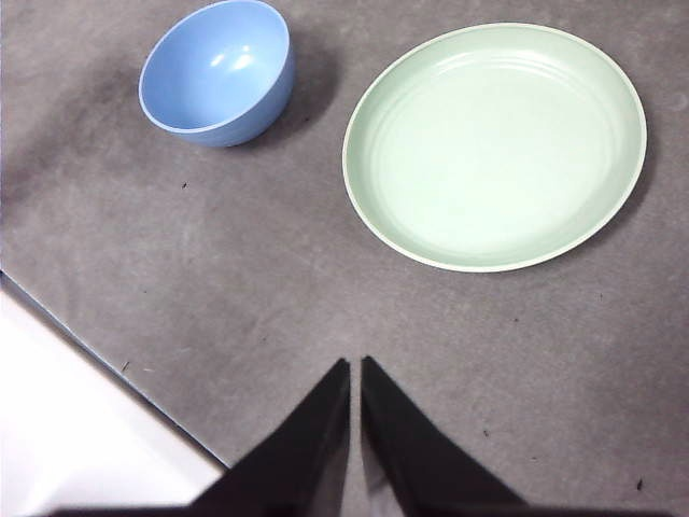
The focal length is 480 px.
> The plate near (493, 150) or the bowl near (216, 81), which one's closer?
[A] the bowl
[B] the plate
B
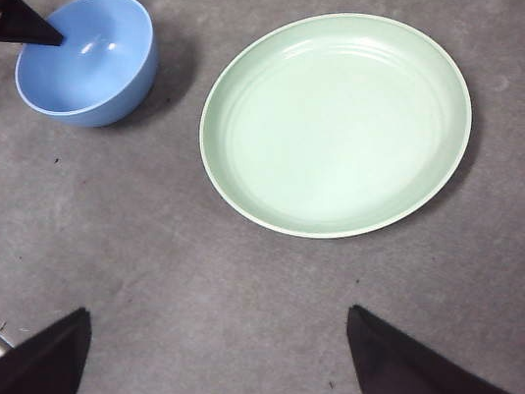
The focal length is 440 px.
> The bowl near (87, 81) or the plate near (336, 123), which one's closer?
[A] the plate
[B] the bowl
A
